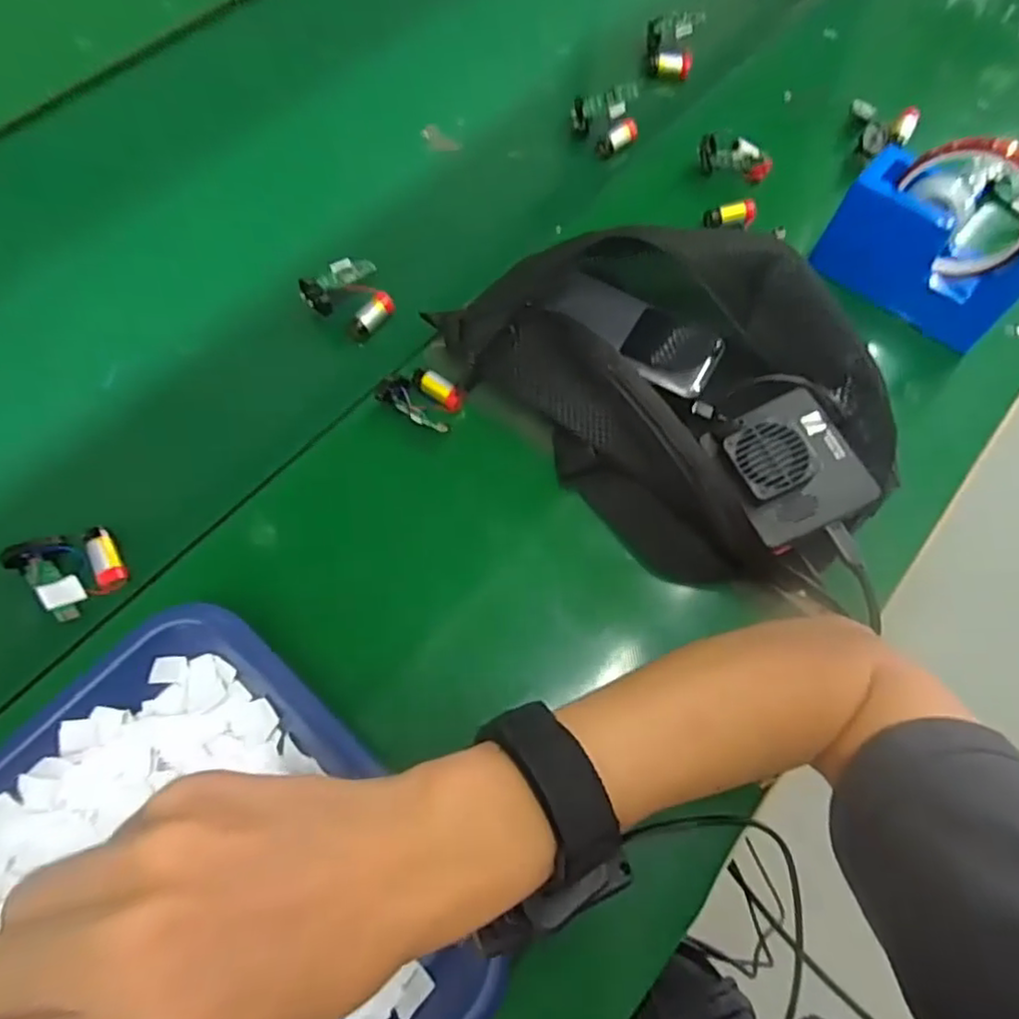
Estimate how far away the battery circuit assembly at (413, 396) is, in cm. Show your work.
Edges: (380, 384), (450, 430)
Actual span ≈ 5.6 cm
Span in the image = sqrt((450 - 380)^2 + (430 - 384)^2) = 84 px
Focal length ≈ 640 px
Distance = focal length * actual span / span in the image = 640 * 5.6 / 84 = 42.7 cm
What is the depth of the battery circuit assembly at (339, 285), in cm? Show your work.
Edges: (328, 264), (368, 338)
Actual span ≈ 6.1 cm
Span in the image = sqrt((368 - 328)^2 + (338 - 264)^2) = 84 px
Distance = focal length * actual span / span in the image = 640 * 6.1 / 84 = 46.5 cm
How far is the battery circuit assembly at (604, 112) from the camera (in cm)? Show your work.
Edges: (607, 89), (607, 158)
Actual span ≈ 5.8 cm
Span in the image = 158 - 89 = 69 px
Distance = focal length * actual span / span in the image = 640 * 5.8 / 69 = 53.8 cm
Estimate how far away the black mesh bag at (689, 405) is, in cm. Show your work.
Edges: (462, 388), (885, 388)
Actual span ≈ 26.2 cm
Span in the image = 885 - 462 = 423 px
Distance = focal length * actual span / span in the image = 640 * 26.2 / 423 = 39.6 cm
